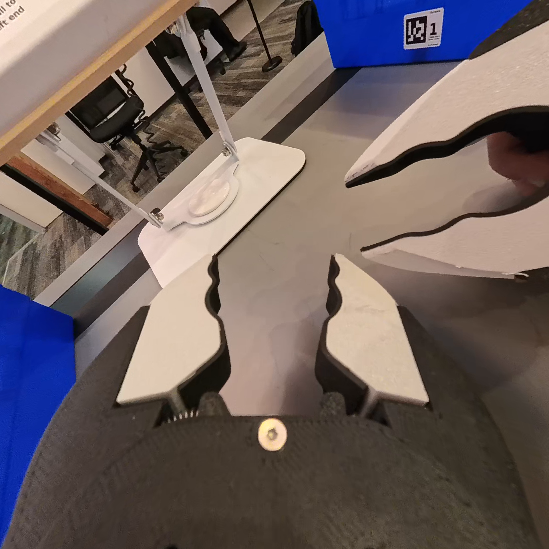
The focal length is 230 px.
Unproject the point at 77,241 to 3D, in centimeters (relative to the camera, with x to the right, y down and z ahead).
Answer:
(-205.5, -34.4, 240.1)

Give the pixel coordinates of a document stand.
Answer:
[267, 184]

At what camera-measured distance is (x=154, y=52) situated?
133.3 centimetres

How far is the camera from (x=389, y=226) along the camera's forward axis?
0.182 meters

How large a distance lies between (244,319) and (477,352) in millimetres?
153

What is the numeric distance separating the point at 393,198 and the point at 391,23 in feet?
0.737

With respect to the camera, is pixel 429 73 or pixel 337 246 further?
pixel 429 73

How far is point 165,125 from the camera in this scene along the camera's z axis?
3.197m

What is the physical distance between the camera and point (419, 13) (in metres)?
0.232

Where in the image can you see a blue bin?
(371, 33)

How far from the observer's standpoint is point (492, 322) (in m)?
0.127

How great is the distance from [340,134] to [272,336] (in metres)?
0.240

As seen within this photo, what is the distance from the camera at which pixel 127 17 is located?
152mm

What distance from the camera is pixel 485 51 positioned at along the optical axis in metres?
0.077

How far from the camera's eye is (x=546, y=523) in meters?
0.090

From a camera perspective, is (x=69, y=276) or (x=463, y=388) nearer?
(x=463, y=388)

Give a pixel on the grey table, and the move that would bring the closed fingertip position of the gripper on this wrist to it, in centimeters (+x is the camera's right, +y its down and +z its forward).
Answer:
(326,177), offset (5.4, -9.0, 9.7)

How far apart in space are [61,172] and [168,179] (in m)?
3.658

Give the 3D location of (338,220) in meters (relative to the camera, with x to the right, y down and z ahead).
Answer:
(0.057, -0.048, 0.206)
